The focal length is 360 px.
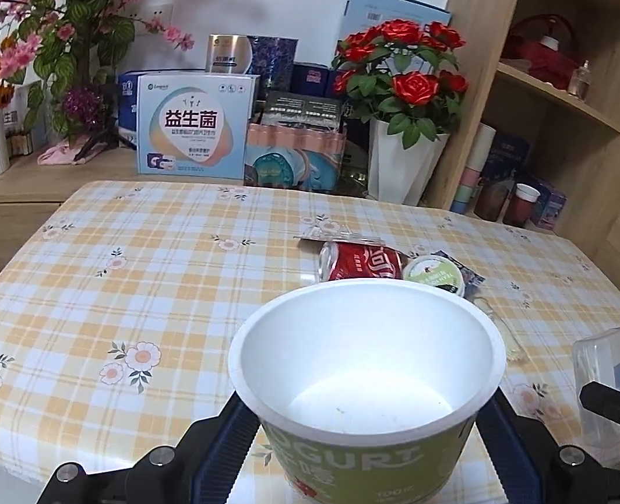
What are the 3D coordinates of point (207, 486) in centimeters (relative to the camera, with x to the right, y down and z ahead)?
(-2.7, 5.4, 7.0)

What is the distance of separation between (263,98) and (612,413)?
875mm

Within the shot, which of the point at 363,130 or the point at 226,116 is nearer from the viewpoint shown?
the point at 226,116

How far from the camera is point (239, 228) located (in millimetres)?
565

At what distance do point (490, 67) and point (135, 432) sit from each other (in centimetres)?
79.0

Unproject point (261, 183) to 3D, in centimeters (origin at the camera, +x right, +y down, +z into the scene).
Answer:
(-10.3, -14.3, 73.6)

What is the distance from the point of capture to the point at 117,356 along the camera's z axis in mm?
322

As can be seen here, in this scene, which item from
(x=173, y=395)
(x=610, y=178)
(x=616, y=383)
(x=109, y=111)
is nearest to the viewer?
(x=616, y=383)

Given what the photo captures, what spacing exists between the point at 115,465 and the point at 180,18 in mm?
1069

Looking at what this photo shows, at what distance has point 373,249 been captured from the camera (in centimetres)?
47.0

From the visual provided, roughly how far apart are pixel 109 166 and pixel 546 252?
1092mm

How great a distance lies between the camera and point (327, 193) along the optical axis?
744 mm

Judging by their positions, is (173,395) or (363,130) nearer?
(173,395)

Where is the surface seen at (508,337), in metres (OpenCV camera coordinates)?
(0.266, 0.113, 0.420)

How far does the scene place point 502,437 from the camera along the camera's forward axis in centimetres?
7.7

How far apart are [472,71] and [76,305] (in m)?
0.817

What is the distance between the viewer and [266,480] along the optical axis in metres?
0.243

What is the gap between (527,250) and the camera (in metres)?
0.668

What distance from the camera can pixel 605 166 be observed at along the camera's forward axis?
677 millimetres

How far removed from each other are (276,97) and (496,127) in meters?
0.674

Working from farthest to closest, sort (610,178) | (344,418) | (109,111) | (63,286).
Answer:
(109,111)
(610,178)
(63,286)
(344,418)

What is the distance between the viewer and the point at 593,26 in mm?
650

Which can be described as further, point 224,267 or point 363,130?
point 363,130
